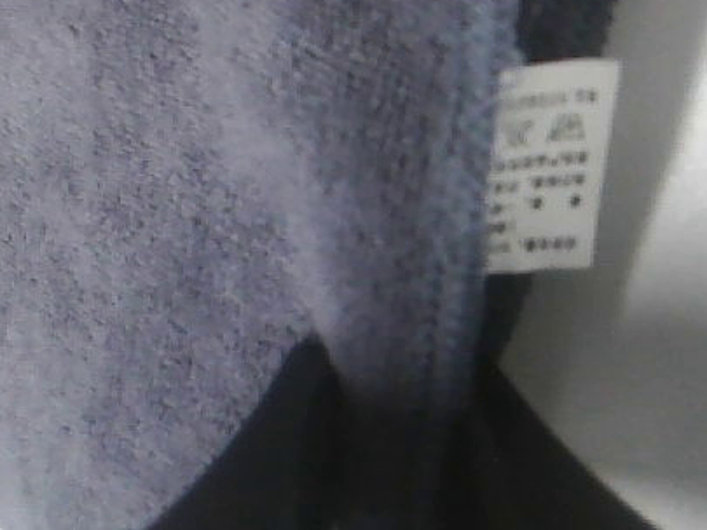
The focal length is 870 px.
Question: What's the grasp width for the tag near (554, 105)?
Answer: About 0.5 in.

Question: Need the tag near (554, 105)'s length.
Answer: About 0.9 in.

